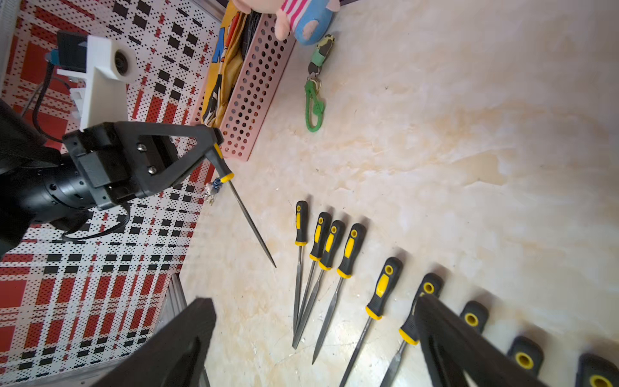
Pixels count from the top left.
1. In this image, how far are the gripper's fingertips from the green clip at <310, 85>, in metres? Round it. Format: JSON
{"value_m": 0.35}
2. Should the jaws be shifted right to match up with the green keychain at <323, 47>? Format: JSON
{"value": true}
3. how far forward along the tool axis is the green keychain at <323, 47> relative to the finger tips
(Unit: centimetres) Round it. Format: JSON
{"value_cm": 34}
